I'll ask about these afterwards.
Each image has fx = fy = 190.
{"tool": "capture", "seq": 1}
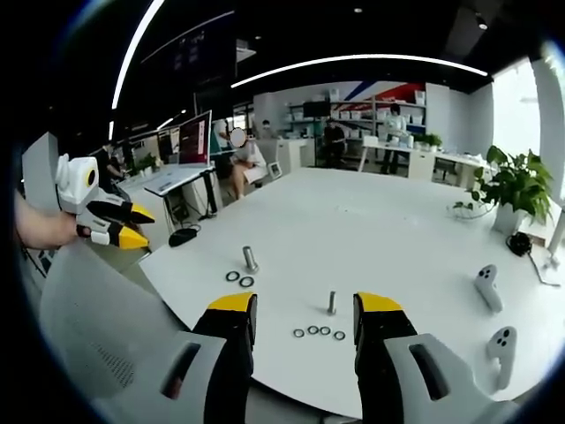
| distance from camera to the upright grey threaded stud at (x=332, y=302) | 0.28m |
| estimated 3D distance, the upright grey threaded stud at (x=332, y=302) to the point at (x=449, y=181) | 4.25m |
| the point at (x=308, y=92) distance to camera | 5.13m |
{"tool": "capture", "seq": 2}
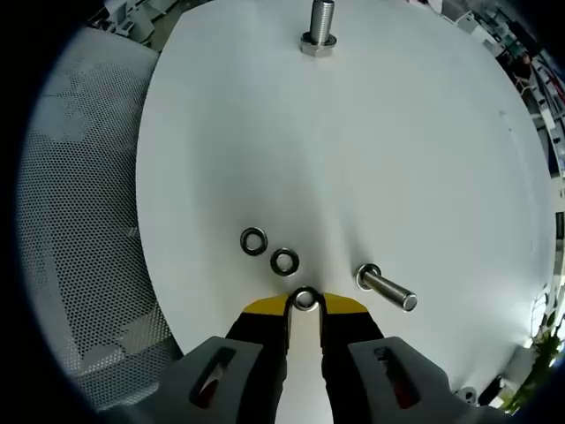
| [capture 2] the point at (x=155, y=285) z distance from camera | 0.12m |
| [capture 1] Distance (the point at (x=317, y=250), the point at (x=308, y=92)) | 6.11m |
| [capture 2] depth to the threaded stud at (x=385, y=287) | 0.08m |
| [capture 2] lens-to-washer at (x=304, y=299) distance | 0.12m |
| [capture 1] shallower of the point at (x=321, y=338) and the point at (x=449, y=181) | the point at (x=321, y=338) |
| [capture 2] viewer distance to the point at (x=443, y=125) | 0.14m |
